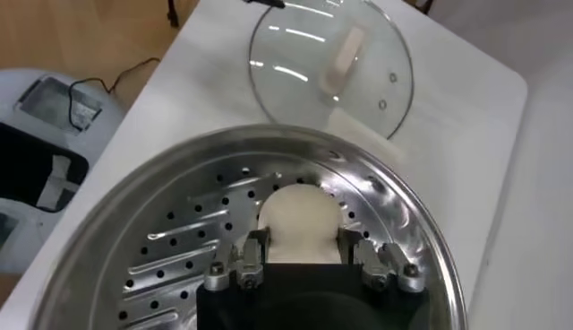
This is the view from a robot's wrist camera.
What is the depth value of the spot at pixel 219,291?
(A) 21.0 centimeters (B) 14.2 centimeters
(B) 14.2 centimeters
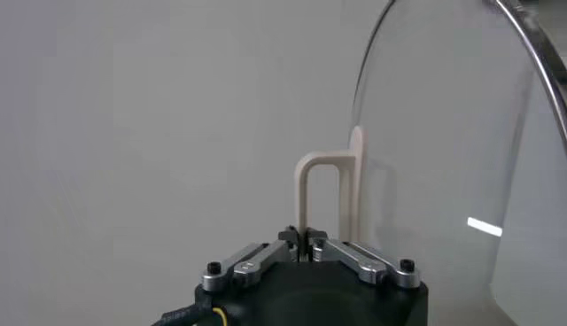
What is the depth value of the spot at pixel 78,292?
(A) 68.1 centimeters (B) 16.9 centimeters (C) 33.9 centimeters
(A) 68.1 centimeters
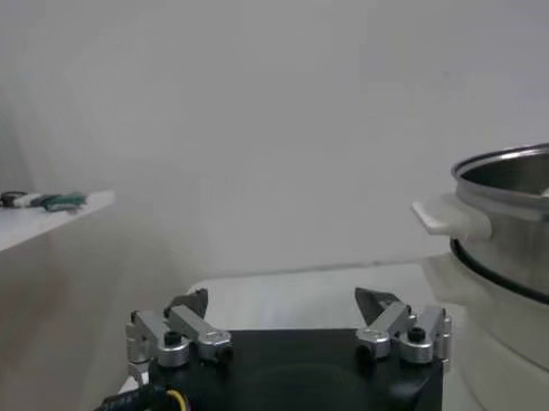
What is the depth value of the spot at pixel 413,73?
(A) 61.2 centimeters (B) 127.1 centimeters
(A) 61.2 centimeters
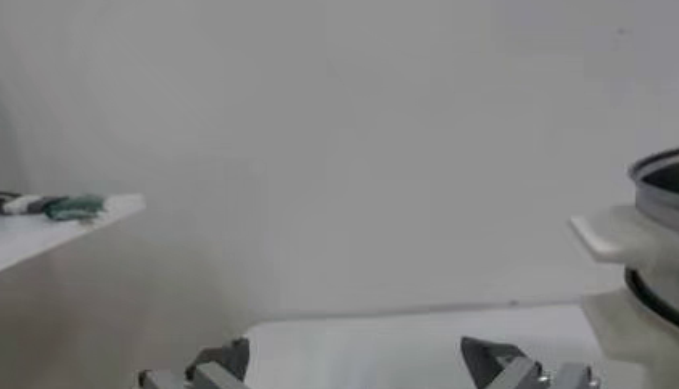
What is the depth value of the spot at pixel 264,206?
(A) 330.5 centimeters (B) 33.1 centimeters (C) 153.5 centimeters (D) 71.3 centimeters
(D) 71.3 centimeters
